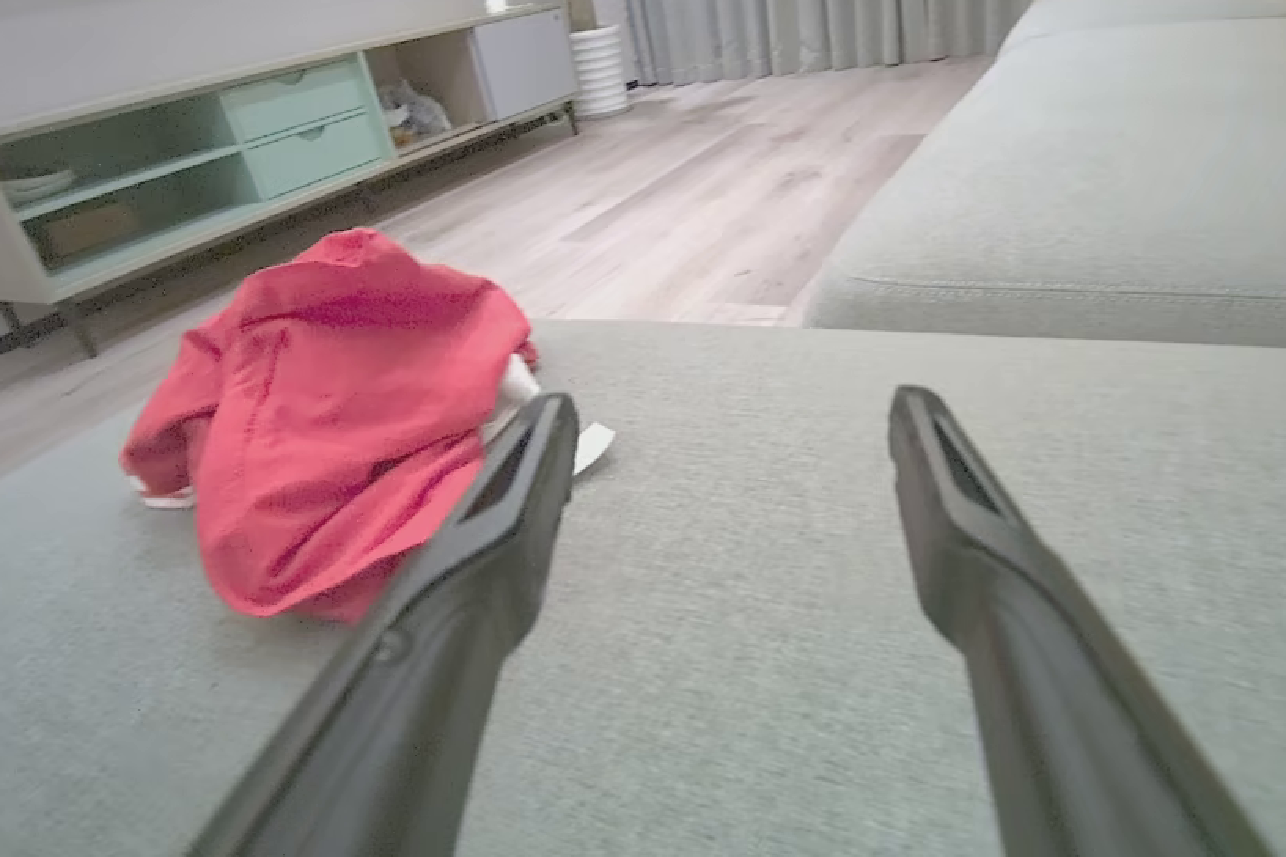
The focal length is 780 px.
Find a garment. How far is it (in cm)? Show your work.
Position in the image: (329, 415)
Endpoints: (205, 570), (441, 264)
Size in the image = sqrt((441 - 205)^2 + (570 - 264)^2) = 386 px
Real size ≈ 15.6 cm
Depth = focal length * real size / size in the image = 780 * 15.6 / 386 = 31.5 cm
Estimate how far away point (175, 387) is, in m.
0.33
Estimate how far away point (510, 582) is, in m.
0.08
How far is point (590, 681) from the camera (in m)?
0.23
